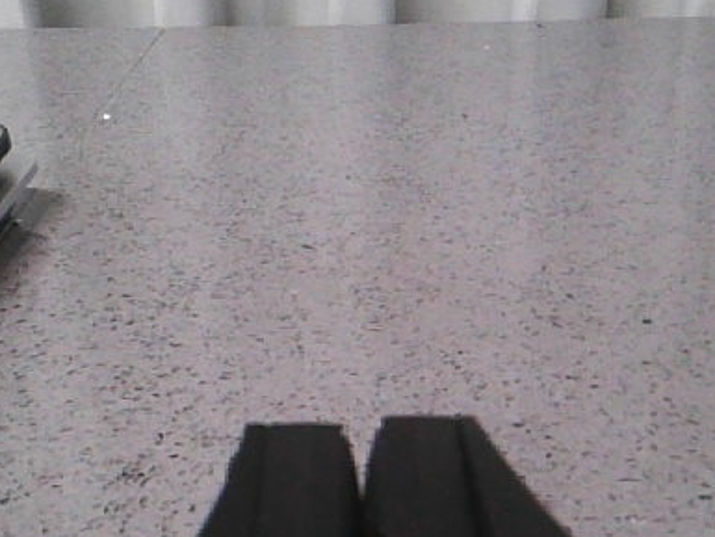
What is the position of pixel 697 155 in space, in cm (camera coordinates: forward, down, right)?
(43.3, -5.3, 15.9)

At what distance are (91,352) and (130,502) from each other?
7.3 centimetres

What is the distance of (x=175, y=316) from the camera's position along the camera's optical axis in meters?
0.311

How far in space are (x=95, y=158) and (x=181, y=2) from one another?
265mm

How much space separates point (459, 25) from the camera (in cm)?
66.9

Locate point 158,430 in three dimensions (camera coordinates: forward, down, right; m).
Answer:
(0.257, 0.045, -0.056)

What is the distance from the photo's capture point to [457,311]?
12.22 inches

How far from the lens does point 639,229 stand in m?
0.364

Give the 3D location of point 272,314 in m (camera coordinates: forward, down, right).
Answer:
(0.310, 0.016, -0.029)

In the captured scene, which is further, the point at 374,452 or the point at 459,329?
the point at 459,329

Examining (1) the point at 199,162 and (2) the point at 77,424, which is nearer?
(2) the point at 77,424

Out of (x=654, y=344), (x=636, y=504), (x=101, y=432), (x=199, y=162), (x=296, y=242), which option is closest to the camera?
(x=636, y=504)

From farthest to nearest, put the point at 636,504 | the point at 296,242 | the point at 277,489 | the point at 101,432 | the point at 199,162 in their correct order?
the point at 199,162 > the point at 296,242 > the point at 101,432 > the point at 636,504 > the point at 277,489

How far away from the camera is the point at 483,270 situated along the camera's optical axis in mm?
335

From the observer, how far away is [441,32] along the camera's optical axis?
64.7 centimetres

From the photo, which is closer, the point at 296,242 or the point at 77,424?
the point at 77,424

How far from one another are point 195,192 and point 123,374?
0.138 metres

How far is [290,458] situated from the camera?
0.099 m

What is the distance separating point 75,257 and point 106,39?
34.4cm

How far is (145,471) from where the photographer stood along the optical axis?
0.242 m

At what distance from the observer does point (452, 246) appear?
0.353 meters

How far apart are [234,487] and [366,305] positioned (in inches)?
8.75

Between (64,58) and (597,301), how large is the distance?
42.7cm
